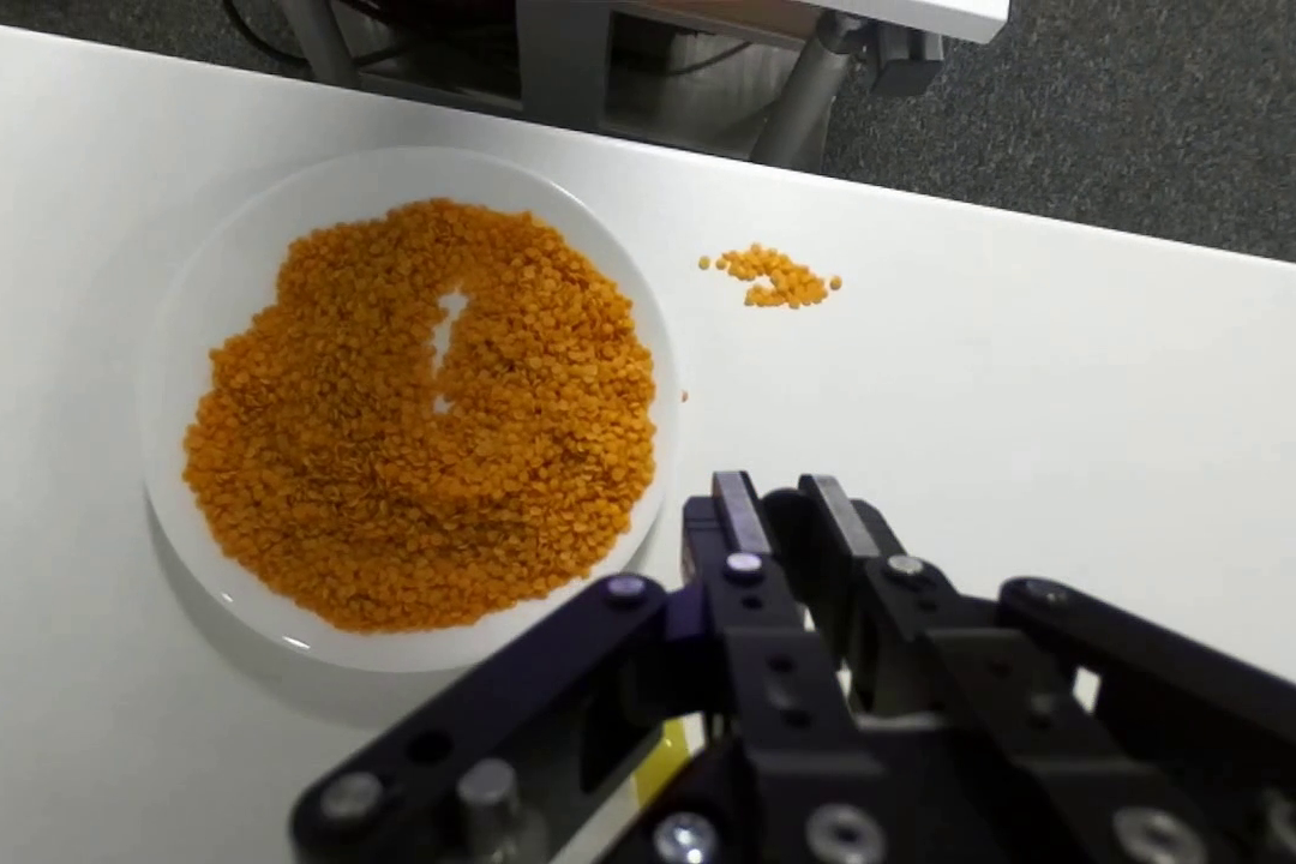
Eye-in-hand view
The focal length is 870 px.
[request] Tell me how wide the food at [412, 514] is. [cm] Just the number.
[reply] 14.9
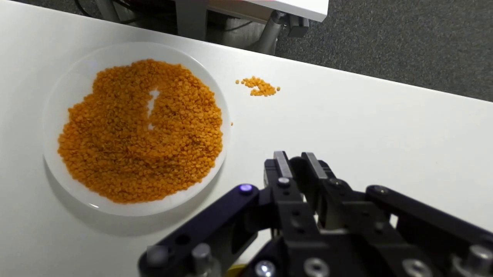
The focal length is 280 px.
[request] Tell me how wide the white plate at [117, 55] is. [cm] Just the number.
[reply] 18.4
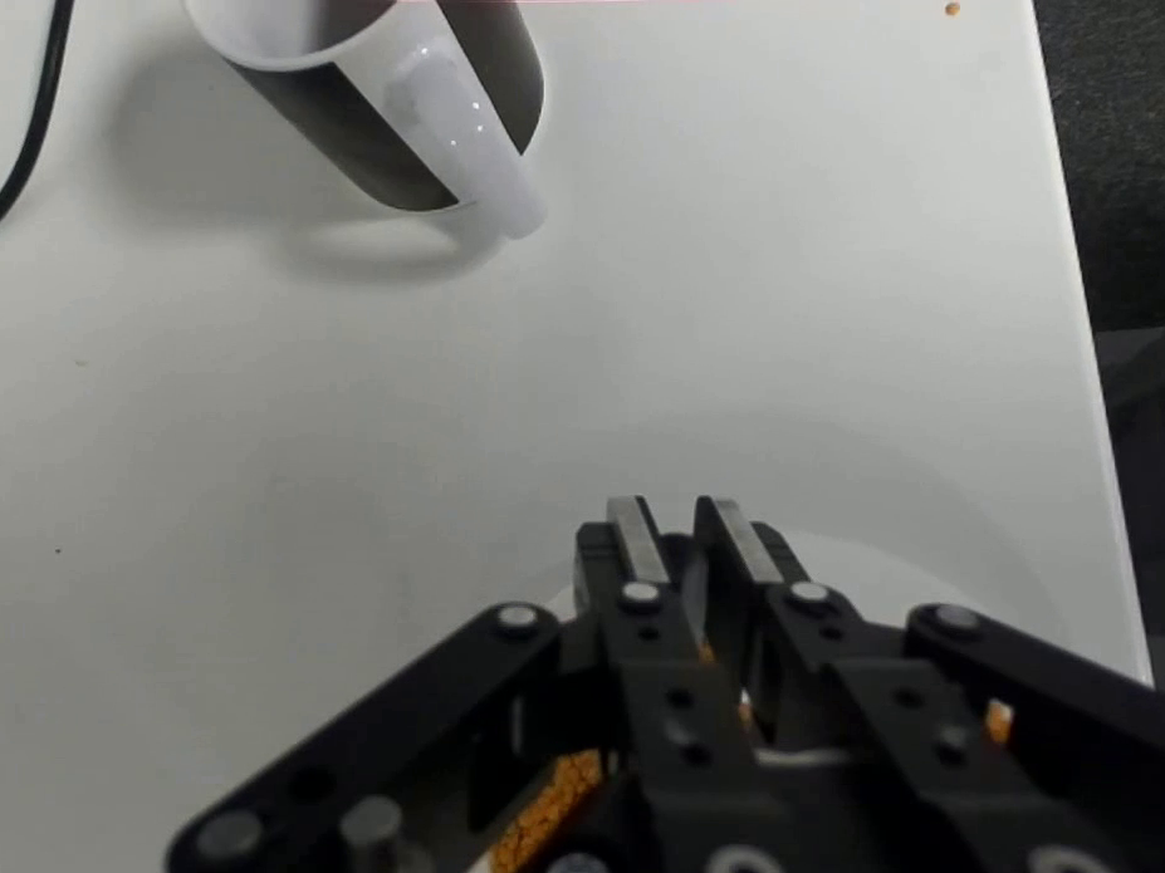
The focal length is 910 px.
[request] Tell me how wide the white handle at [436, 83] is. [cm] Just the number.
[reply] 1.8
